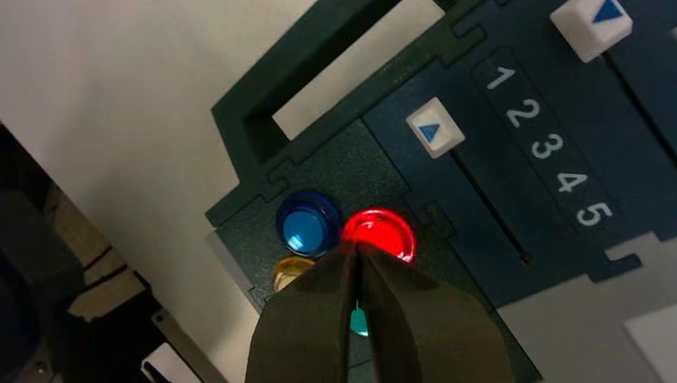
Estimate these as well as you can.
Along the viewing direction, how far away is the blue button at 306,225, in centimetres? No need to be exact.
15 centimetres
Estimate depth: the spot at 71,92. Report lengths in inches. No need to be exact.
12 inches
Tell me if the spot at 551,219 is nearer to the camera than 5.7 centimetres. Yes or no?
no
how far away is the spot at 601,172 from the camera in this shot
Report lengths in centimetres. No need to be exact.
12 centimetres
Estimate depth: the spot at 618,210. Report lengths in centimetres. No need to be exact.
12 centimetres
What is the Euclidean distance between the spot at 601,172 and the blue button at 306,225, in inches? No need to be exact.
4 inches
